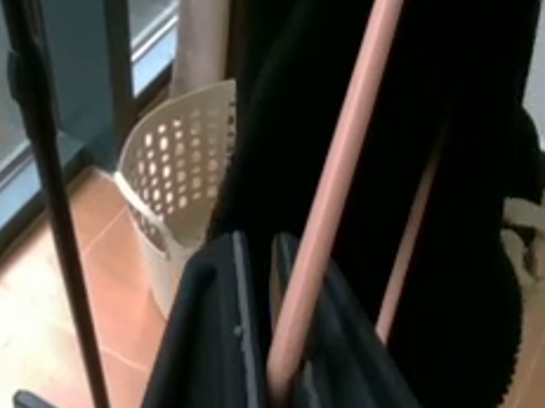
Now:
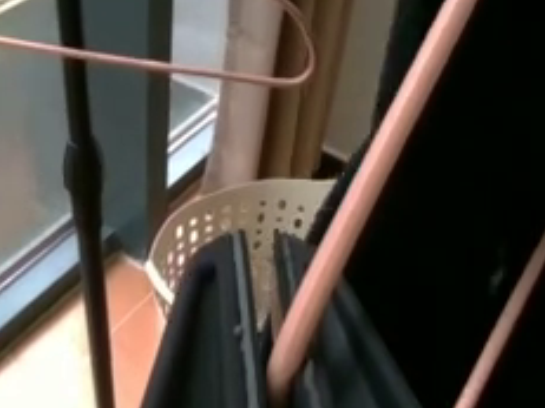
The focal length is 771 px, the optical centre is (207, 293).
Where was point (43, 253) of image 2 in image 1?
[13, 174]
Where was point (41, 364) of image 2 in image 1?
[20, 286]
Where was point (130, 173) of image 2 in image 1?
[94, 85]
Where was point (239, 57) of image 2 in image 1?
out of view
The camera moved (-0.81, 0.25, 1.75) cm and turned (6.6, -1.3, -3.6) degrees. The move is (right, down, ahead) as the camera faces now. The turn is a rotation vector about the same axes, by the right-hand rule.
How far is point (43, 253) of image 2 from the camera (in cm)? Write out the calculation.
In image 1: (13, 174)
Lens distortion: small
Without the rotation = (13, 174) rotated by (-6.6, 1.3, 3.6) degrees = (39, 253)
Shift in x = 39 - 43 = -4 px, too small to triangulate
Depth ≈ 157.7 cm
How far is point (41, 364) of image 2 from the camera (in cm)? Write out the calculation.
In image 1: (20, 286)
Lens distortion: small
Without the rotation = (20, 286) rotated by (-6.6, 1.3, 3.6) degrees = (36, 364)
Shift in x = 36 - 41 = -5 px, too small to triangulate
Depth ≈ 144.9 cm
